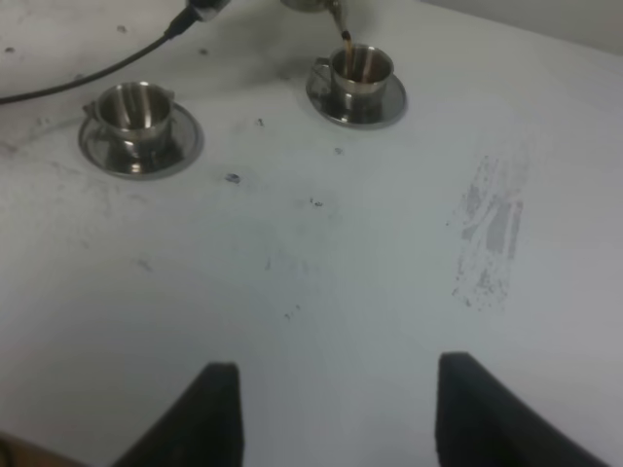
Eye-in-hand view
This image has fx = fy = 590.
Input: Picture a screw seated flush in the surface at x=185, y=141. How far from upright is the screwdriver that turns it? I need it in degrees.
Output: about 25 degrees
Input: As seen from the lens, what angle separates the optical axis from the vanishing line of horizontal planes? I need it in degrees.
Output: about 51 degrees
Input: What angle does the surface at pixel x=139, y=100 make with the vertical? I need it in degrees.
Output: about 41 degrees
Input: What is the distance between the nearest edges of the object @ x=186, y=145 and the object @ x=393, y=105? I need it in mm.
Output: about 107 mm
